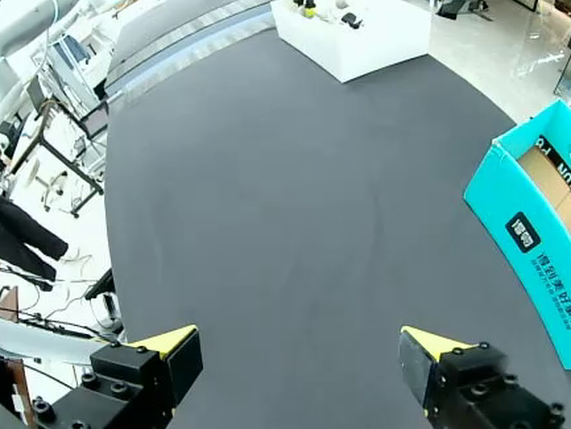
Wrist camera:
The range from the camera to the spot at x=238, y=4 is 1115 mm.
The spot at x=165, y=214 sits 552 mm from the camera.
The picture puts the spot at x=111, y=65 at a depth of 1182 mm.
